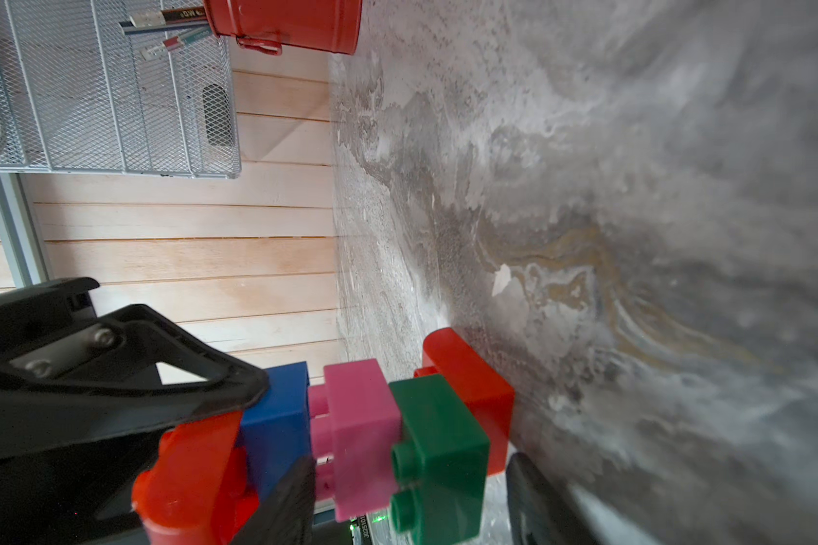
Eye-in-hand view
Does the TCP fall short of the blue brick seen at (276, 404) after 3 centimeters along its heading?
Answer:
no
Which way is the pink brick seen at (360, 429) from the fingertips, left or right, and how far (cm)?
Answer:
1.4 centimeters left, roughly.
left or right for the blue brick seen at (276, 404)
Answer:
Left, I think.
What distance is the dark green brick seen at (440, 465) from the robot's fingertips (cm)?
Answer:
roughly 2.4 centimeters
